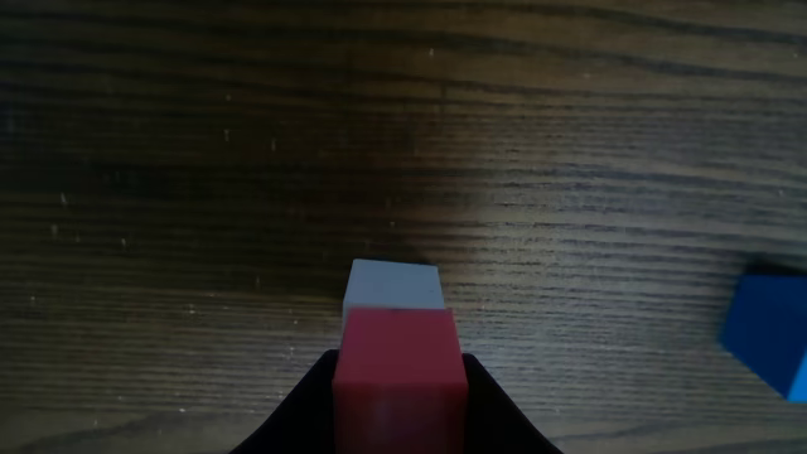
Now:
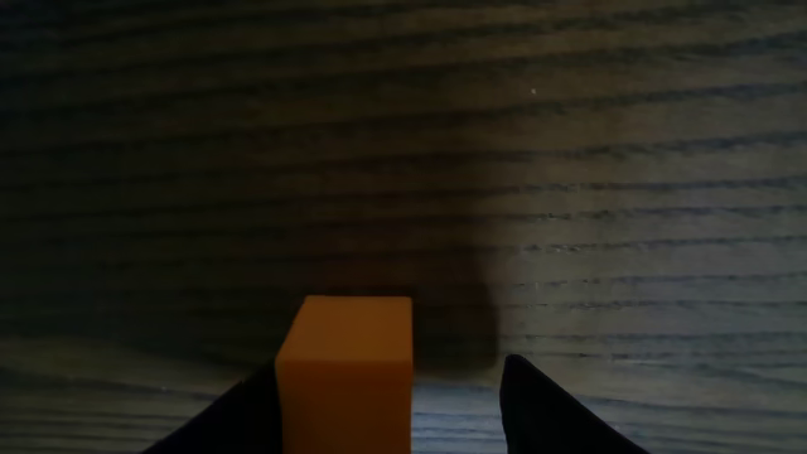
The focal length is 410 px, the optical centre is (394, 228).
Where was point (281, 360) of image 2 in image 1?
on the gripper
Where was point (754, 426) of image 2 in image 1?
out of view
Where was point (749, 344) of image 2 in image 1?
out of view
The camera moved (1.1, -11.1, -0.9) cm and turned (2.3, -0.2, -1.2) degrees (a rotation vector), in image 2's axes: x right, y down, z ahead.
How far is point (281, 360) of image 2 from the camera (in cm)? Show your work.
In image 1: it moves with the camera, so can't triangulate
Depth by eye: about 7.3 cm
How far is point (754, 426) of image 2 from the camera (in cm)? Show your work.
In image 1: out of view, so can't triangulate
Depth by eye: about 11.2 cm
